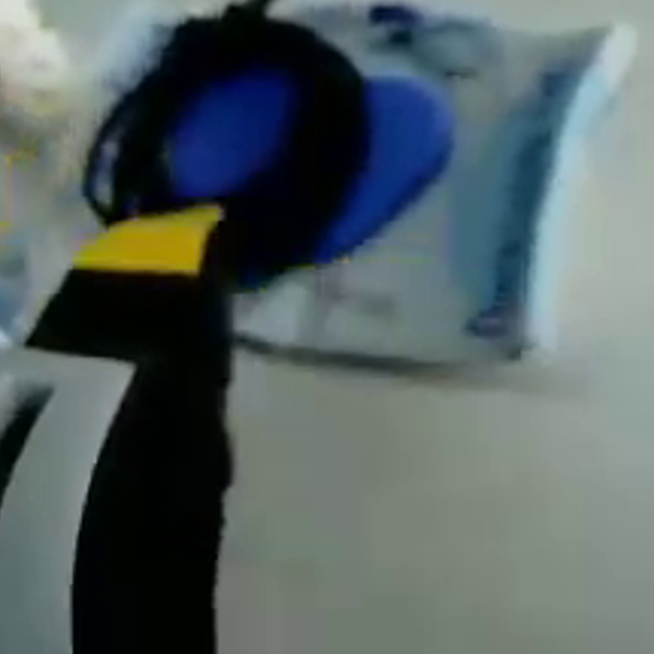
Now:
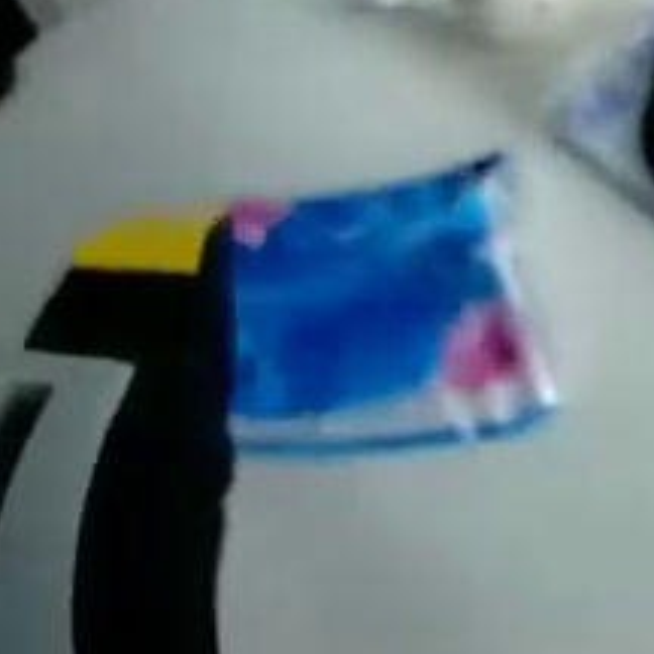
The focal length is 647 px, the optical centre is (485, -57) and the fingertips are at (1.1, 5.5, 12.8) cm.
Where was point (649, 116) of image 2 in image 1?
[87, 185]
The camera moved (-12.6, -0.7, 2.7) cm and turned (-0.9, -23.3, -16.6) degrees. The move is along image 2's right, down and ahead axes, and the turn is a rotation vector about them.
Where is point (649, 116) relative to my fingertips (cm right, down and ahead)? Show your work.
Same point in image 1: (87, 185)
Lens distortion: too large to triangulate
Depth ≈ 22.1 cm
Right of the camera ≈ 5.9 cm
Down from the camera ≈ 6.2 cm
Offset = (right, down, depth) - fingertips = (5.9, 6.2, 22.1) - (1.1, 5.5, 12.8) = (4.8, 0.7, 9.3) cm
If I closed now, would that point be between the fingertips? no
